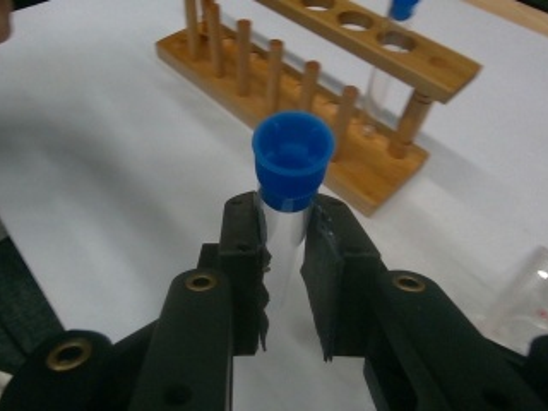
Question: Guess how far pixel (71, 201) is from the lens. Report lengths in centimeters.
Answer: 24.0 cm

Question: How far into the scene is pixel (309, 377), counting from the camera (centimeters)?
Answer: 19.1 cm

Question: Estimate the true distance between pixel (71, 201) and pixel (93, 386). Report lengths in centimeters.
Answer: 22.3 cm

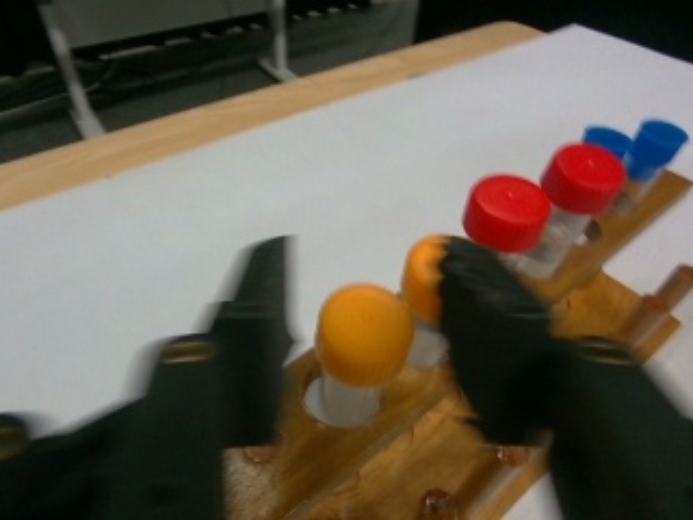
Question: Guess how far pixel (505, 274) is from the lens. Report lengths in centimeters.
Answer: 8.6 cm

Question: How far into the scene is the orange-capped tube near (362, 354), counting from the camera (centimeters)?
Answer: 10.8 cm

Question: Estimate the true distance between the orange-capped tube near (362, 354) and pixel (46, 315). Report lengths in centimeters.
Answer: 21.9 cm

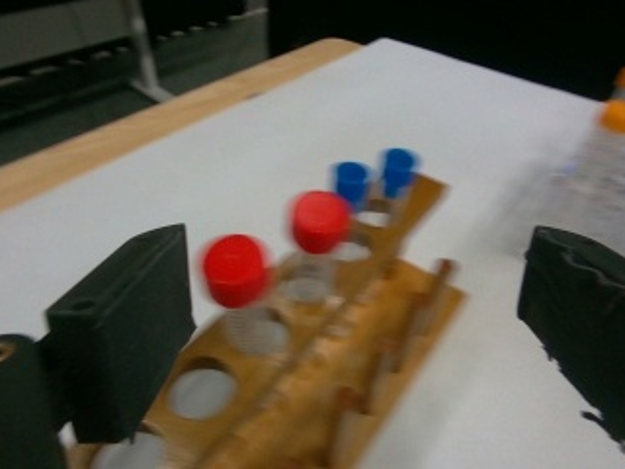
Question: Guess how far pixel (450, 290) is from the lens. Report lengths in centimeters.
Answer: 27.1 cm

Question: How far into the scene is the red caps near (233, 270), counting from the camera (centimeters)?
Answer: 12.4 cm

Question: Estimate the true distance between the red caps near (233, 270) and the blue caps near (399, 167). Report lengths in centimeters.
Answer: 9.4 cm

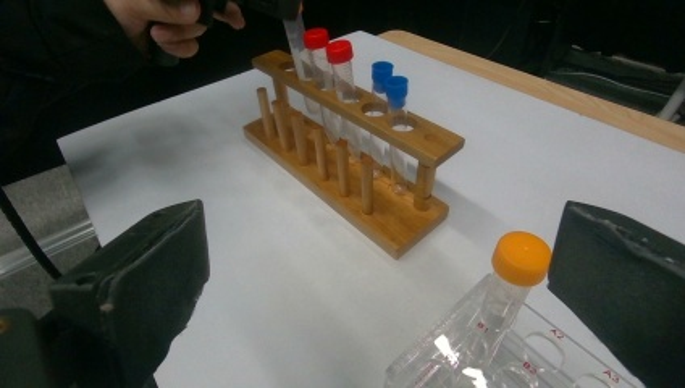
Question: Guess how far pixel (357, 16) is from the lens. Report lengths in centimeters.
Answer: 133.1 cm

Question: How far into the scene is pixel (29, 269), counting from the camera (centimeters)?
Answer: 110.0 cm

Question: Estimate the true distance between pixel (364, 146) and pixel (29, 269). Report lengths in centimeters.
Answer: 129.0 cm

